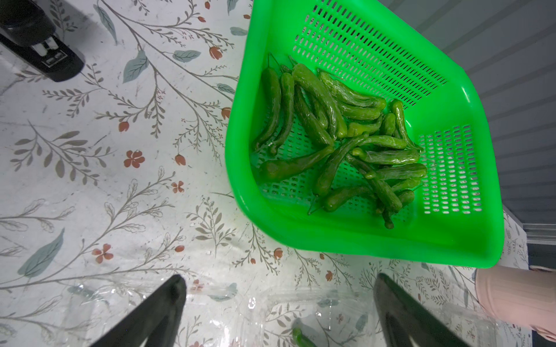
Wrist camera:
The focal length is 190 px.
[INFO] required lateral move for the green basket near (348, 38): right
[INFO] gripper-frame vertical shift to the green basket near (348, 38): up by 12 cm
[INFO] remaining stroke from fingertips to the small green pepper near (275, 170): 13 cm
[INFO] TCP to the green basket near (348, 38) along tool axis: 24 cm
